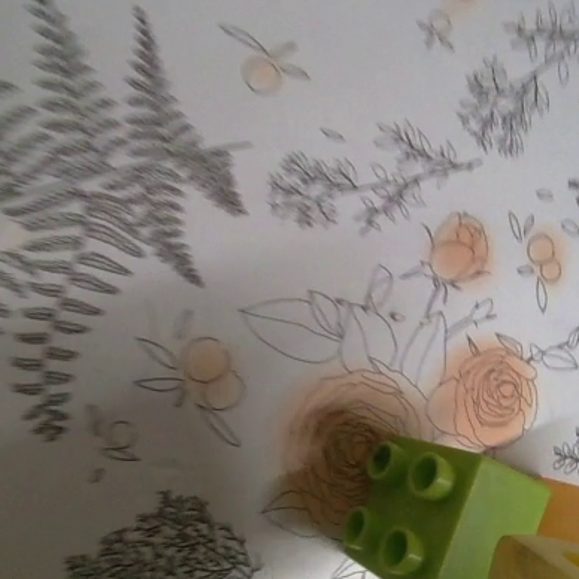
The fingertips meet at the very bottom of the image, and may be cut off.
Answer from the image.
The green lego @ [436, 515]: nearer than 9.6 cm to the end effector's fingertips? yes
